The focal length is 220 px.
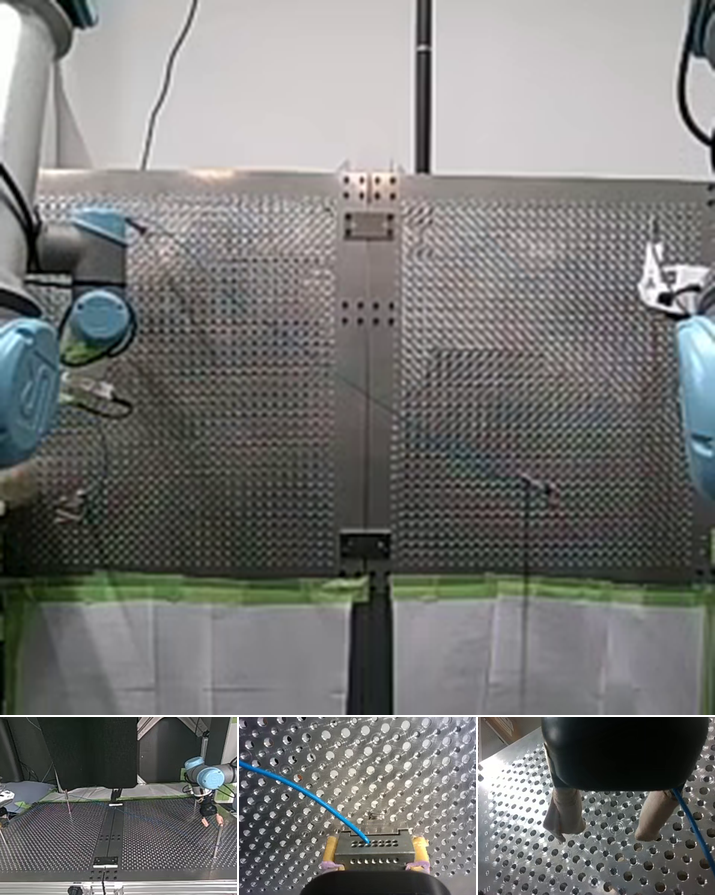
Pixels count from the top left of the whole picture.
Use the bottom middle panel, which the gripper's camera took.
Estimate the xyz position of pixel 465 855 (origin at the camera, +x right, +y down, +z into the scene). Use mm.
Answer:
(151, 69, 302)

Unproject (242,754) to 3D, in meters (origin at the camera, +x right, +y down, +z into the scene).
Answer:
(-0.128, -0.057, 0.261)

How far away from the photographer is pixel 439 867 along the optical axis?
311 millimetres

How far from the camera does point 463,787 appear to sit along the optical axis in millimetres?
264

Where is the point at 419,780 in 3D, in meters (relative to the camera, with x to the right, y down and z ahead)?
(0.074, -0.031, 0.263)

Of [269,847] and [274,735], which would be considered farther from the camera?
[269,847]

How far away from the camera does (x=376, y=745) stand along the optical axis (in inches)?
9.79

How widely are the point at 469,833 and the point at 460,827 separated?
0.02m

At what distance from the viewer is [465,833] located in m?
0.29

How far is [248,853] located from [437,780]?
270 millimetres

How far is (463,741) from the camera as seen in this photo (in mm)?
243

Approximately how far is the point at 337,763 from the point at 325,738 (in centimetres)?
2.9

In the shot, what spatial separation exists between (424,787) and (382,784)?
5.1 centimetres

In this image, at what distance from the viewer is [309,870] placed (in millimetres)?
323

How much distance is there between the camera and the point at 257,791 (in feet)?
0.93

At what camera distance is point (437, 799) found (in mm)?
271

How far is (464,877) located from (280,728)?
31.1 centimetres

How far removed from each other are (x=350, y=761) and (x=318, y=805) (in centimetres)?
6.9

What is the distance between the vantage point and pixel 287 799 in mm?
283

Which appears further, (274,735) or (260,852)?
(260,852)

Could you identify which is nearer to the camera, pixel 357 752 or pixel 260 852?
pixel 357 752
